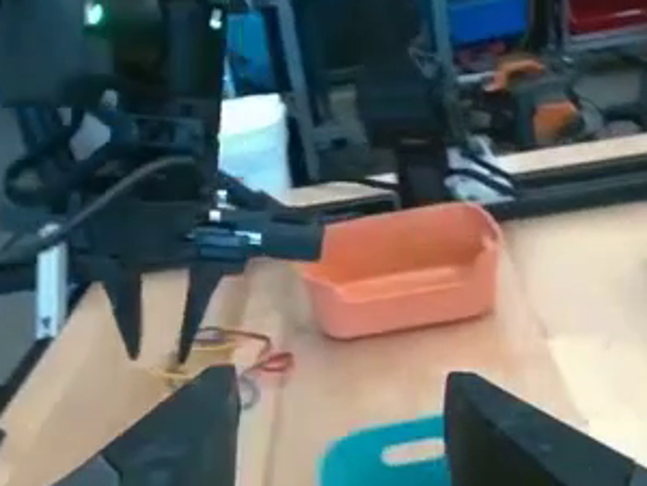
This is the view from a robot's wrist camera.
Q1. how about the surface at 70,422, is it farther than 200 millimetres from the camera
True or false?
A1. True.

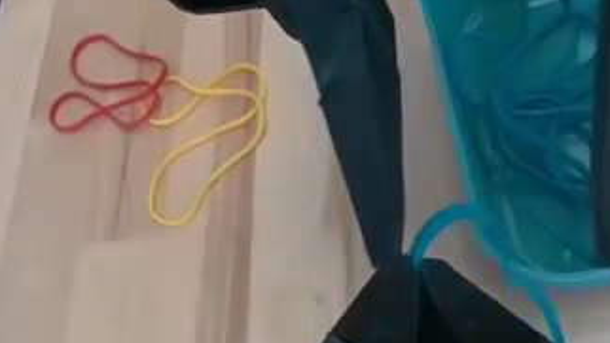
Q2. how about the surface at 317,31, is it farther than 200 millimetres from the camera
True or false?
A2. False.

